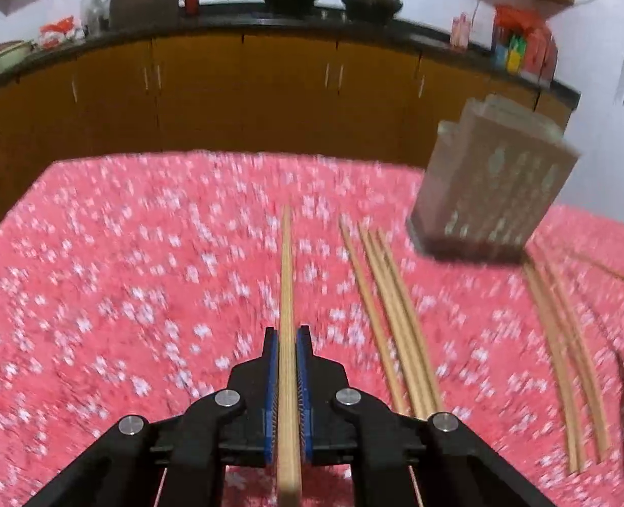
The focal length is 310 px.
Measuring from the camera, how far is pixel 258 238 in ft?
0.860

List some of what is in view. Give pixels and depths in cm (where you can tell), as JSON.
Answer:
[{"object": "wooden chopstick", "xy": [287, 283]}, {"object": "bench", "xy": [86, 334], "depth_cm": 17.0}]

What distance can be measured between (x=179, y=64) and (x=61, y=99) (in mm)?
617

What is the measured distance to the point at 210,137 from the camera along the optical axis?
1.278 m

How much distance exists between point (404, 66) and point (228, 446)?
4.758 ft

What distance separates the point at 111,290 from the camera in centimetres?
20.0

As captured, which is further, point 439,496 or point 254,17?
point 254,17

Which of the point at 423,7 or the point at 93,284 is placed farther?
the point at 423,7

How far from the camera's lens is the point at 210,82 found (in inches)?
43.34

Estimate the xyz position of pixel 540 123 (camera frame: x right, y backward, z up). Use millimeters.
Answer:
(227, -227, 126)

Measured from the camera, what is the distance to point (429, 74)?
1.179 metres

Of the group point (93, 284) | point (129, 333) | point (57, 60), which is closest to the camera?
point (129, 333)

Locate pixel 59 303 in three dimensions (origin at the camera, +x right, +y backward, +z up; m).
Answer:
(-0.192, -0.180, -0.039)

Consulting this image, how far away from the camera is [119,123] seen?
113.2 centimetres

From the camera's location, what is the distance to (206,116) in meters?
1.203

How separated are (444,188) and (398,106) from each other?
125.7 centimetres

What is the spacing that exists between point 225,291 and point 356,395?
15.7cm

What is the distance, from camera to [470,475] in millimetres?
51
